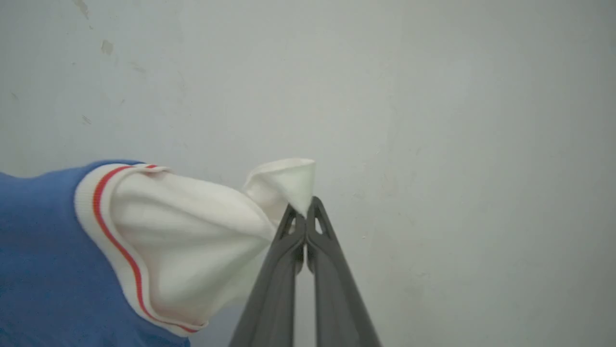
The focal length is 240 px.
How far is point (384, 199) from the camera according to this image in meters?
0.273

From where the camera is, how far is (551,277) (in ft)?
0.923

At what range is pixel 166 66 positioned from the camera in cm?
26.7

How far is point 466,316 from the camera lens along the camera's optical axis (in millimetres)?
311

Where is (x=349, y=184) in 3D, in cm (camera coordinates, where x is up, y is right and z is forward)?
(-1.1, 4.9, 27.2)

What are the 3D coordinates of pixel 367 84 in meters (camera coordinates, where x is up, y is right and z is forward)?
(0.094, 0.064, 0.245)

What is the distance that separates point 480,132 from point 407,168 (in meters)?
0.080

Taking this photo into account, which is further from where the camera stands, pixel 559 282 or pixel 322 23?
pixel 559 282

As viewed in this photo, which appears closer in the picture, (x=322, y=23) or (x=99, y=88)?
(x=322, y=23)

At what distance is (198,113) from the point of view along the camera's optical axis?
27.7 cm

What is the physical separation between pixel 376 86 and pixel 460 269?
24.5 centimetres

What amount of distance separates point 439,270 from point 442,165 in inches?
5.41

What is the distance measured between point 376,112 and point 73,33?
0.375 m

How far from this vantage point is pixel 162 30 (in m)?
0.258

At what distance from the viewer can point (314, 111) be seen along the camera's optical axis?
25.8 centimetres

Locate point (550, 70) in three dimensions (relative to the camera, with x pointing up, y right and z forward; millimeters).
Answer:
(110, 254, 231)

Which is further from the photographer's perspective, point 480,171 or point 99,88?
point 99,88

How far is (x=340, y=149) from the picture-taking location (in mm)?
263

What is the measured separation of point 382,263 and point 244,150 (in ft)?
0.725

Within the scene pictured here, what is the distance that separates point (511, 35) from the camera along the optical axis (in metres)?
0.238

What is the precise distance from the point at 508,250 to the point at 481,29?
25.3 centimetres
